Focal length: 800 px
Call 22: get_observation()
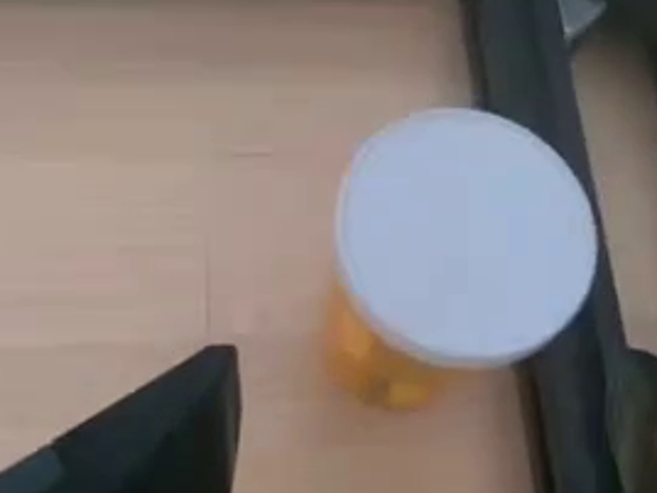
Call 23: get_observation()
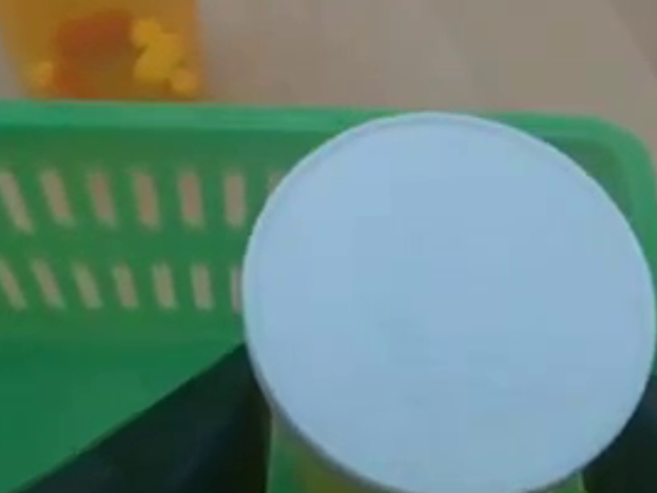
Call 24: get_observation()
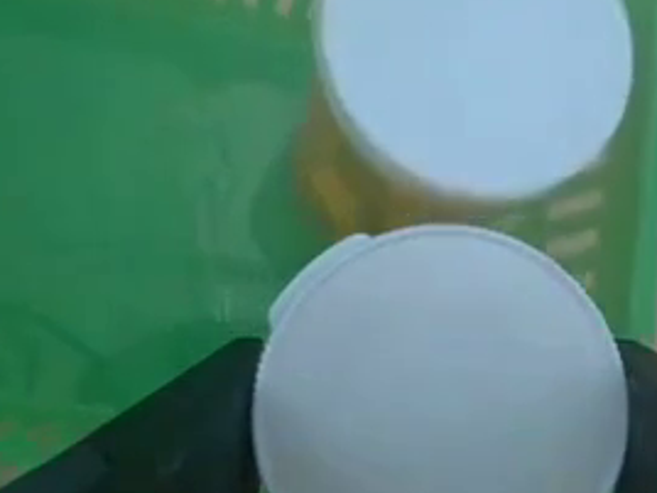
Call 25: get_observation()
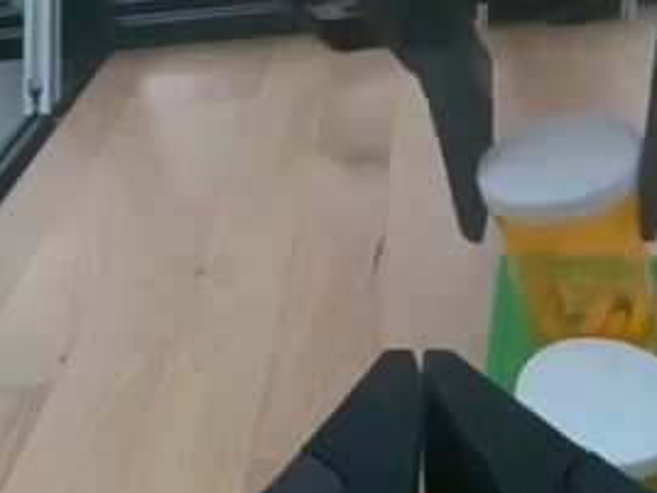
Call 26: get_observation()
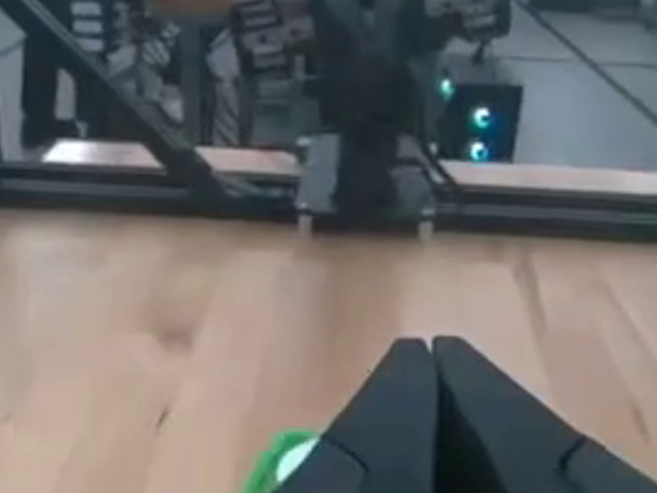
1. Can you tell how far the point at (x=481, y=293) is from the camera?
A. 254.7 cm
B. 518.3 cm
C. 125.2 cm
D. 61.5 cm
D
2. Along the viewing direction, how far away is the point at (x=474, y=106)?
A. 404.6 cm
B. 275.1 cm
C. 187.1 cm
B
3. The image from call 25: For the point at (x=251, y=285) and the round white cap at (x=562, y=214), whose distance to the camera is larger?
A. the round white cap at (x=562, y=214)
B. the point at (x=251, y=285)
B
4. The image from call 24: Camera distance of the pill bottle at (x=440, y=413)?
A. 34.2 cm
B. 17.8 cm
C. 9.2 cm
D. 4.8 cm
C
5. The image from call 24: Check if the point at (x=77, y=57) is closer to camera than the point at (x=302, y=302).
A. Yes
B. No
B
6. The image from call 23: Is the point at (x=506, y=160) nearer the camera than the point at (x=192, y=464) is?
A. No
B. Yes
A
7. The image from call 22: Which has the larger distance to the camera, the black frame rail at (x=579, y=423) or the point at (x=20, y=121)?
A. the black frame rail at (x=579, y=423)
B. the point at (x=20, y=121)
B
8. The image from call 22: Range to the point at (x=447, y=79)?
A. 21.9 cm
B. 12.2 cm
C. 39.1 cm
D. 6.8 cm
A
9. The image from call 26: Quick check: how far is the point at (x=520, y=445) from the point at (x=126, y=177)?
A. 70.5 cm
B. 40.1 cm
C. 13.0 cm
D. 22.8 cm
A
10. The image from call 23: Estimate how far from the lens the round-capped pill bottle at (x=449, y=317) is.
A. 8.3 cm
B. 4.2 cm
A
